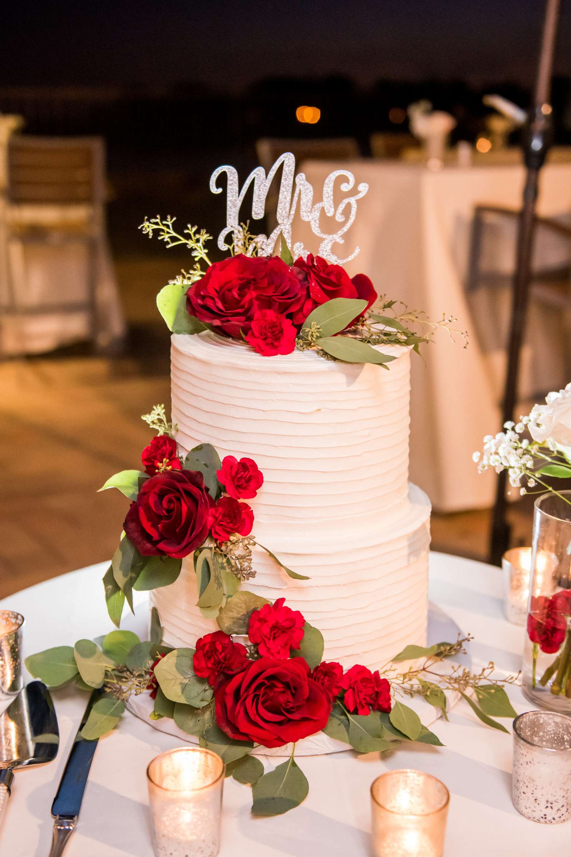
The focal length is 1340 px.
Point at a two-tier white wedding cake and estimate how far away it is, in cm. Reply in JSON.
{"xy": [312, 491], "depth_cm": 108.0}
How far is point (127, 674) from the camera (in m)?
1.111
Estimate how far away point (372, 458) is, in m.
1.097
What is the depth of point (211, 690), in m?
1.061
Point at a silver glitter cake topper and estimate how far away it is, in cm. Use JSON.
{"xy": [288, 206], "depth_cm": 116.5}
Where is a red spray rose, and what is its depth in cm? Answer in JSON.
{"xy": [272, 703], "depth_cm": 100.9}
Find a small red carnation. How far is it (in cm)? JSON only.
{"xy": [276, 629], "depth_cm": 103.5}
